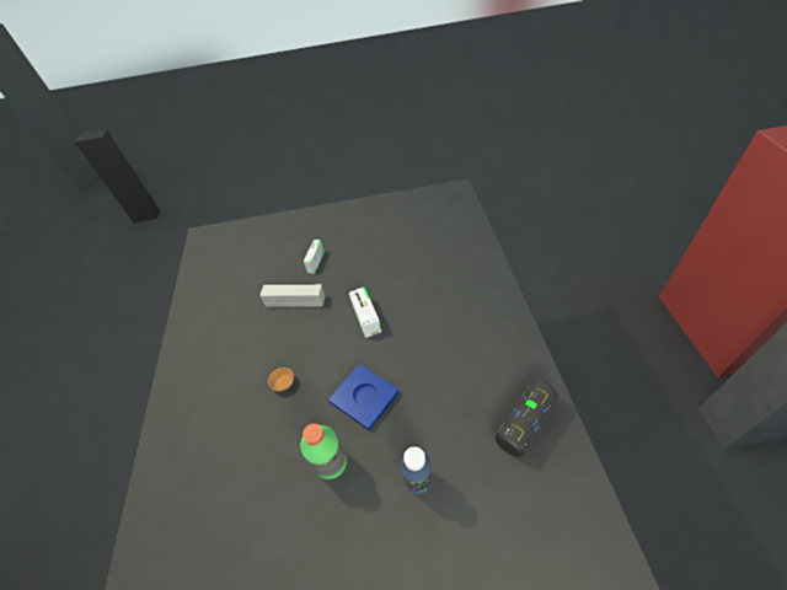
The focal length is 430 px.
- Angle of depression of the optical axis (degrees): 50
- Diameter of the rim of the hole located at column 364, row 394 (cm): 4.7
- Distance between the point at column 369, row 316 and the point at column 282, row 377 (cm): 21.7
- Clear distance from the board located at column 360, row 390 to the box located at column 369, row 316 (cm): 7.2
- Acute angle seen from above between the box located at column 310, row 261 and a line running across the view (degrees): 77
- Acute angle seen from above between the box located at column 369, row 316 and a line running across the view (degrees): 70
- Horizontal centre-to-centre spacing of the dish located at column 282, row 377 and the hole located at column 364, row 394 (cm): 17.3
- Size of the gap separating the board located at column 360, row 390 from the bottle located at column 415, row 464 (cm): 10.0
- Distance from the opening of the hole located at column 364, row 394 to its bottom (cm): 0.9
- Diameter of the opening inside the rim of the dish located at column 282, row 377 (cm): 4.8
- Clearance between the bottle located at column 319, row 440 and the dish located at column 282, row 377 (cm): 14.0
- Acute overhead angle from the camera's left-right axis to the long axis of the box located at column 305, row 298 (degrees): 4
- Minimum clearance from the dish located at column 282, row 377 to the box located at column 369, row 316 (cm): 16.6
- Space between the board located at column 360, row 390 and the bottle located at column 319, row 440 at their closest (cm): 5.4
